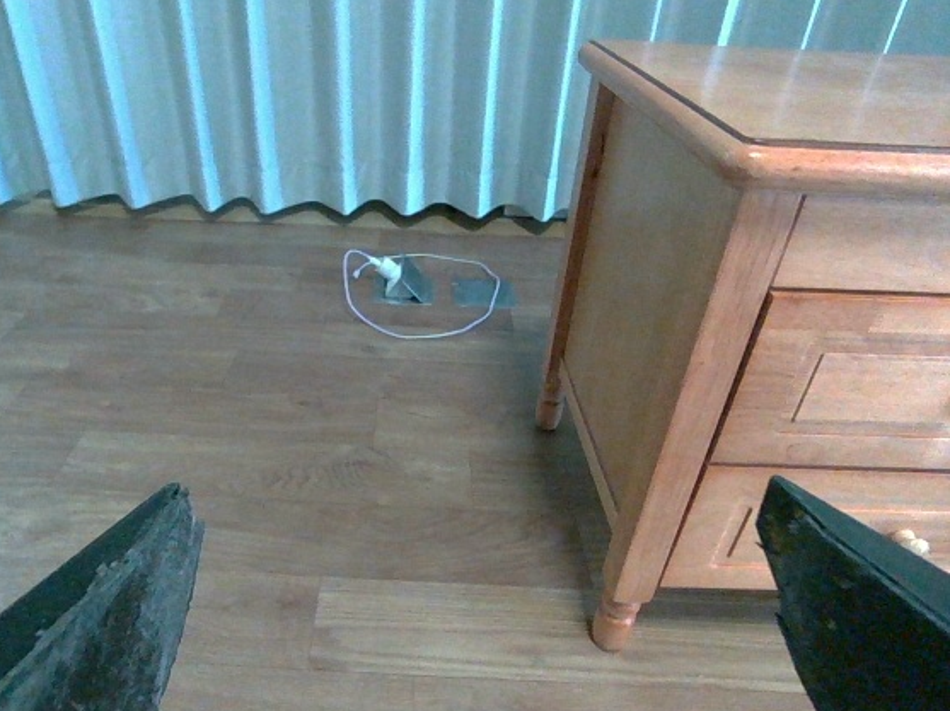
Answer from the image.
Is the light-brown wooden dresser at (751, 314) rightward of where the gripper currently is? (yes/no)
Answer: Yes.
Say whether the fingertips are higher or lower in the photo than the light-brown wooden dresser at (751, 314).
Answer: Lower.
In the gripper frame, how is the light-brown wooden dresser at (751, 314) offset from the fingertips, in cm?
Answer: right: 22.2, down: 12.1 and forward: 33.1
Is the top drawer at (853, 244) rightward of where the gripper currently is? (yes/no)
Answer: Yes.
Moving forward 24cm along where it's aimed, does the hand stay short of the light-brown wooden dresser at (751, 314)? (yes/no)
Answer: Yes.
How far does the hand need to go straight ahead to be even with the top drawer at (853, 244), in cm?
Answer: 32.9
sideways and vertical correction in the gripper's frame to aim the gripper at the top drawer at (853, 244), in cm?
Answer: right: 27.4 and down: 7.1
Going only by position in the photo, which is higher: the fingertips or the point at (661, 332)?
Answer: The point at (661, 332).
